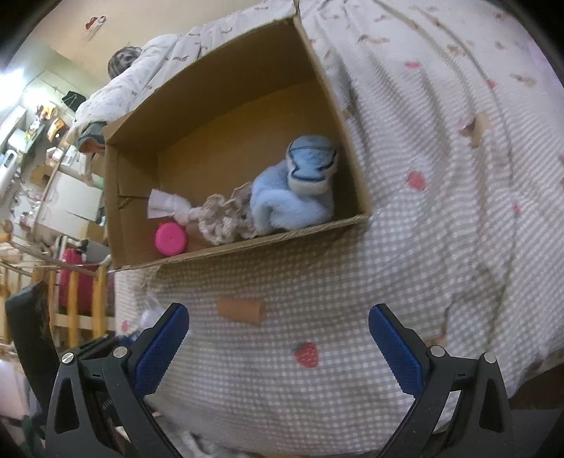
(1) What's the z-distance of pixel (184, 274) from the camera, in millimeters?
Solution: 249
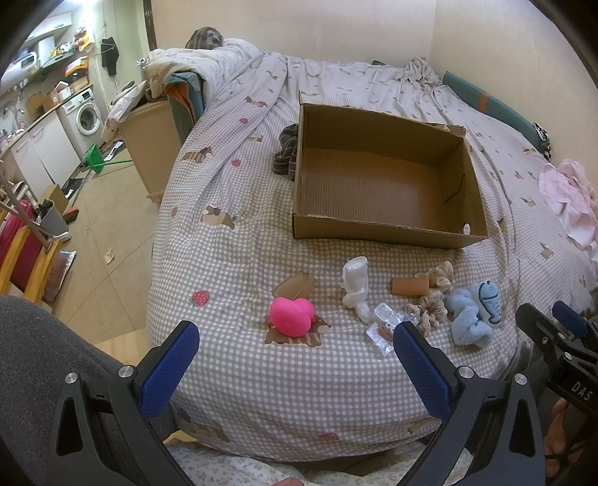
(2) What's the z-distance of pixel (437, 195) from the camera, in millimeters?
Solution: 366
